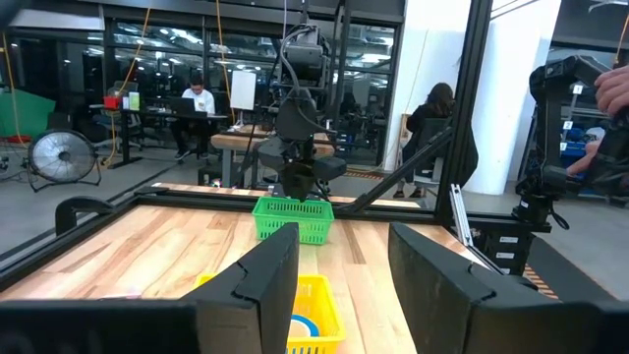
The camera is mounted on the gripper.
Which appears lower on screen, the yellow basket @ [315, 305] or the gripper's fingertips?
The yellow basket @ [315, 305].

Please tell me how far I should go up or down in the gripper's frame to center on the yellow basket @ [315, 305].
Down: 22.0 centimeters.

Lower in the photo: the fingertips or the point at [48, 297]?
The point at [48, 297].

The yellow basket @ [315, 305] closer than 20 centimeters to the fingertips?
No.

